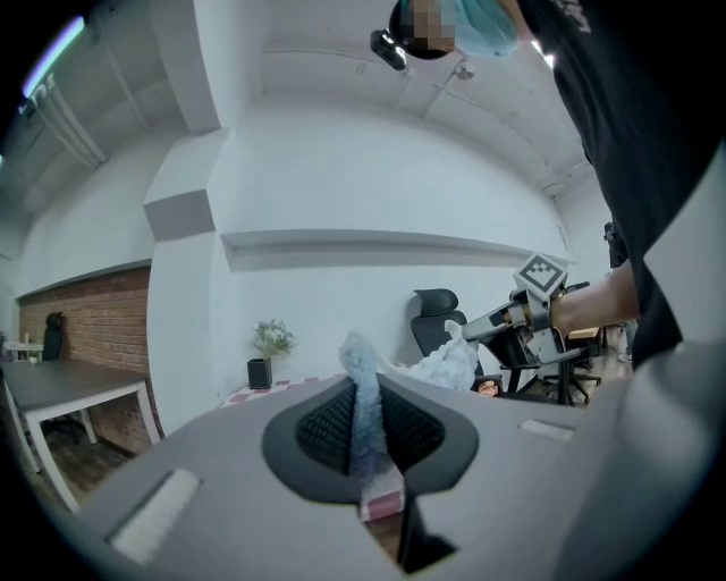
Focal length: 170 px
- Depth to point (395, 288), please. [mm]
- About 1015 millimeters.
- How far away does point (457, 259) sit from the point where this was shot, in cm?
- It's 119.4 centimeters away.
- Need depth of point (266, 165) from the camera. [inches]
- 31.2 inches or so.
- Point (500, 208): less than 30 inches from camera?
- No
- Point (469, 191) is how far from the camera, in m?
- 1.178 meters, roughly.
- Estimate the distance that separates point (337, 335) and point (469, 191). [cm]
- 150.6 centimeters or so.
